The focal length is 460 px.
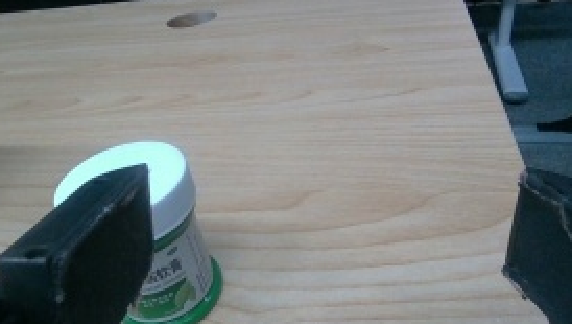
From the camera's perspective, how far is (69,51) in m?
0.414

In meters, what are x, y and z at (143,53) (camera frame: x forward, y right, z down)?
(0.384, -0.120, -0.091)

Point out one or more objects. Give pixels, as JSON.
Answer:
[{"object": "jar", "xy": [157, 235]}]

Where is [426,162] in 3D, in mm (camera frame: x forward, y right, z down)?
(211, 66, 0)

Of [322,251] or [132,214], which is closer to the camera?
[132,214]

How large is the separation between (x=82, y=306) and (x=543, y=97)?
5.408 feet

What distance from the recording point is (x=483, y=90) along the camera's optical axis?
0.844 feet

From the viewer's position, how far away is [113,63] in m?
0.372

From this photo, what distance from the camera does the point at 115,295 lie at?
3.11 inches

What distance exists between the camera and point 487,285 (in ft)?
0.499

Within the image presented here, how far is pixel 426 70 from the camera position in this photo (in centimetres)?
28.7

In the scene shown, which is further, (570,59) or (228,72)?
(570,59)

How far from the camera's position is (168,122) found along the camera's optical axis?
0.907ft

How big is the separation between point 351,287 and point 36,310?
11.5cm

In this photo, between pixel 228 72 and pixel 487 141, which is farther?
pixel 228 72

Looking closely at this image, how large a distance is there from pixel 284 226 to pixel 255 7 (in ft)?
1.035

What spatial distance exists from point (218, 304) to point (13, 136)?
0.208 metres

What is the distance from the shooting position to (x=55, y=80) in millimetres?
361
